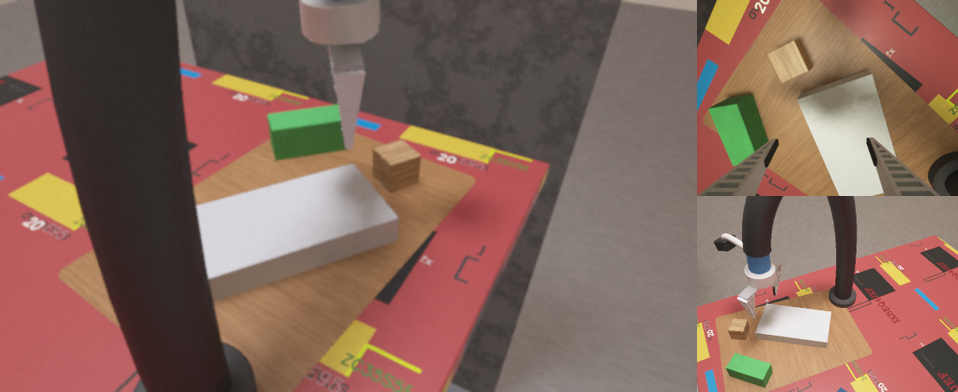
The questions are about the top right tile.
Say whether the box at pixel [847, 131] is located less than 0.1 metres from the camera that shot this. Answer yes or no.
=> no
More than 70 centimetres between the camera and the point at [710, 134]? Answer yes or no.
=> no
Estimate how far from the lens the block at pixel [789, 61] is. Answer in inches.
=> about 8.1 inches
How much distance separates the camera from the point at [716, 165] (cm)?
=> about 31.3 centimetres
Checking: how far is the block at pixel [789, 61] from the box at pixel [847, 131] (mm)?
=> about 125 millimetres
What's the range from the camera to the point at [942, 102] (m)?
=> about 0.254 metres
